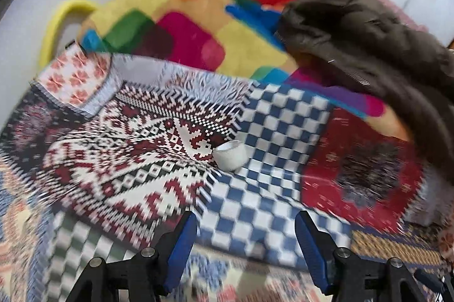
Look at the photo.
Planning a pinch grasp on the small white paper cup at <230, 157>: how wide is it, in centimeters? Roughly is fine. About 4 cm, judging by the image.
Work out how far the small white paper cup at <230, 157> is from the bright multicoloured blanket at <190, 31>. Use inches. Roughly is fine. It comes to 8 in.
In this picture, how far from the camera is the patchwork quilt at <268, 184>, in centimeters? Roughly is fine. The patchwork quilt at <268, 184> sits about 22 cm away.
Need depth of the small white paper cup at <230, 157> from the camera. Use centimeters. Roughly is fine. The depth is 20 cm.
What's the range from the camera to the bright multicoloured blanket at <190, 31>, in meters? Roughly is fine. Around 0.23 m.
